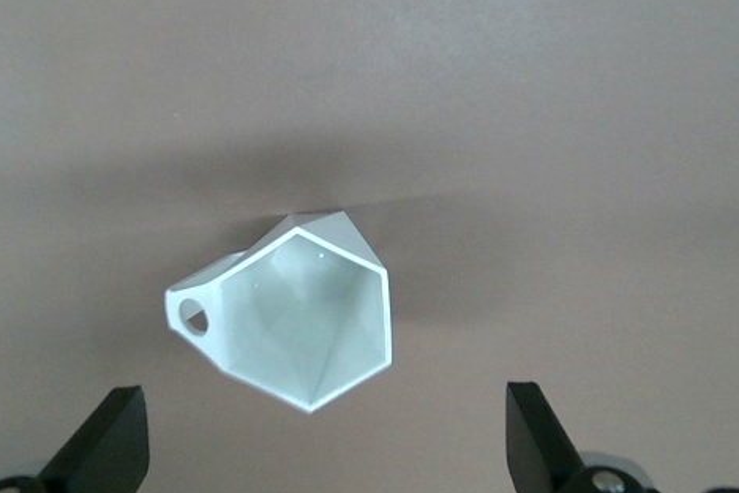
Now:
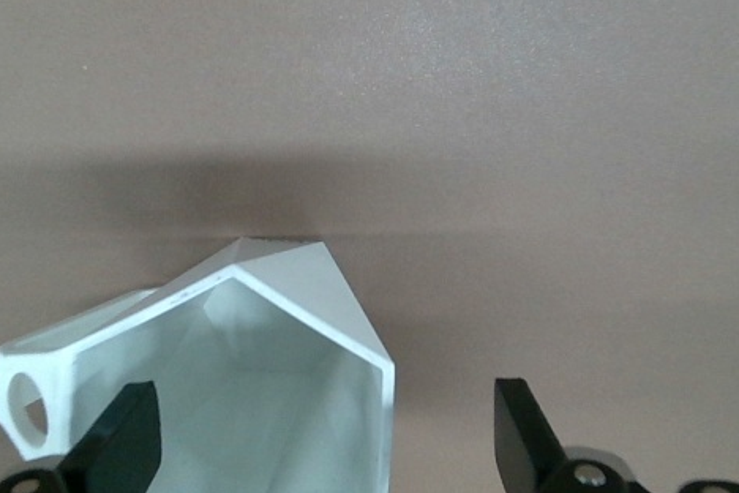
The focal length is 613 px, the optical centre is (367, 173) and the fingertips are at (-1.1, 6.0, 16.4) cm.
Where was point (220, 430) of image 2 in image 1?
[296, 328]
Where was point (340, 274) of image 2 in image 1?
[357, 232]
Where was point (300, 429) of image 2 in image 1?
[344, 323]
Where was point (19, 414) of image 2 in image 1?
[186, 322]
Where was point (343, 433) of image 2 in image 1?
[368, 327]
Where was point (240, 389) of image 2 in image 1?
[303, 307]
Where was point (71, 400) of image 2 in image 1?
[221, 310]
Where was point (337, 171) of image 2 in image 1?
[353, 153]
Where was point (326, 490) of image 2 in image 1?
[360, 353]
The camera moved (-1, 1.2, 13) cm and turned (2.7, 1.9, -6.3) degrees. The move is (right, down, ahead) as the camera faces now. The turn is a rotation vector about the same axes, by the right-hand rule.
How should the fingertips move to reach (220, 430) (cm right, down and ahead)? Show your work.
Match in image 1: (296, 328)
Lens distortion: small
Without the rotation = (296, 328) rotated by (-2.7, -1.9, 6.3) degrees = (256, 350)
Shift in y = 350 − 430 = -80 px
Pixels from centre = 350 − 173 = 177 px
Depth = (focal length × move down − pixels from centre × move ahead) ÷ shift = (613 × 1.2 − 177 × 13) ÷ (-80) = (735.6 − 2301) ÷ (-80) = -1565.4 ÷ (-80) = 19.6 cm
Right of the camera = (x − centre x) × depth ÷ focal length = (220 − 367) × 19.6 ÷ 613 = -4.7 cm
Down from the camera = (y − centre y) × depth ÷ focal length = (430 − 173) × 19.6 ÷ 613 = 8.2 cm
Offset = (right, down, depth) − fingertips = (-4.7, 8.2, 19.6) − (-1.1, 6.0, 16.4) = (-3.6, 2.2, 3.2) cm
Is that point where the fingertips would close? no
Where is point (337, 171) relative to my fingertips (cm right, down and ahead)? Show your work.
Match in image 1: (353, 153)
Lens distortion: small
Without the rotation = (353, 153) rotated by (-2.7, -1.9, 6.3) degrees = (333, 179)
Shift in y = 179 − 171 = 8 px, too small to triangulate
Depth ≈ 23.9 cm
Right of the camera = (x − centre x) × depth ÷ focal length = (337 − 367) × 23.9 ÷ 613 = -1.2 cm
Down from the camera = (y − centre y) × depth ÷ focal length = (171 − 173) × 23.9 ÷ 613 = -0.1 cm
Offset = (right, down, depth) − fingertips = (-1.2, -0.1, 23.9) − (-1.1, 6.0, 16.4) = (-0.1, -6.1, 7.5) cm
Is that point where the fingertips would close? no
